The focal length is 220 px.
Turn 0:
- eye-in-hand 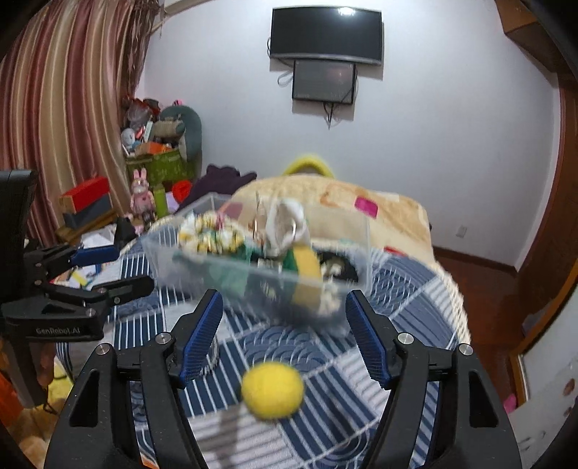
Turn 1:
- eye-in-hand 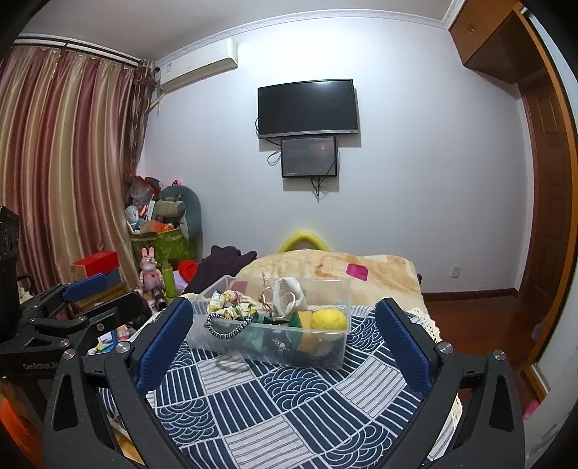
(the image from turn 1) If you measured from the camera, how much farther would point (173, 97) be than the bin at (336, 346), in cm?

145.9cm

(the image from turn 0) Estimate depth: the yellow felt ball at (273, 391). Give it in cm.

13.0cm

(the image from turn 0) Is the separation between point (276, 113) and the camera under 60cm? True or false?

False

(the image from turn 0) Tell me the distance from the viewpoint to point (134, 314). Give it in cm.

22.8cm

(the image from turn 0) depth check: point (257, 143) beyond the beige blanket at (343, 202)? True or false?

True

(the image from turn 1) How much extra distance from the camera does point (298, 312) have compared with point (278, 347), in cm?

4.9cm

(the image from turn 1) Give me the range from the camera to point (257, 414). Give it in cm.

19.9cm

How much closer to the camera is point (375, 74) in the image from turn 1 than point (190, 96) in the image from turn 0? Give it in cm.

21.2cm

